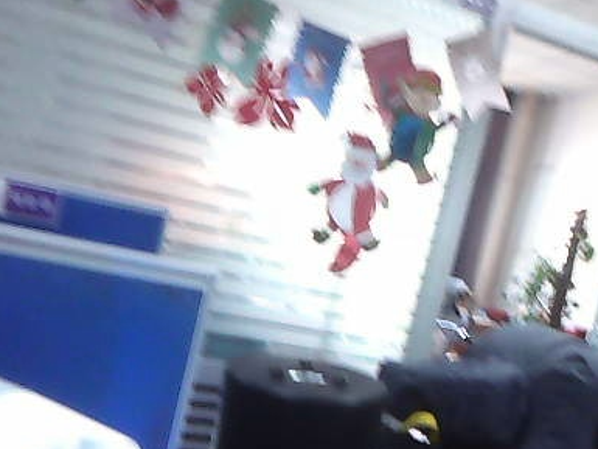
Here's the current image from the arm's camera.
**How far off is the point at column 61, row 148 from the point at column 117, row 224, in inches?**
9.7

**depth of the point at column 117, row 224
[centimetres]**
166.3

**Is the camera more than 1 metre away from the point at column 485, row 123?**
yes

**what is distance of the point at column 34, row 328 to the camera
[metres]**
0.641

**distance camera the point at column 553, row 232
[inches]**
125.1

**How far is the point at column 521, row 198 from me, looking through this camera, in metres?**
3.270

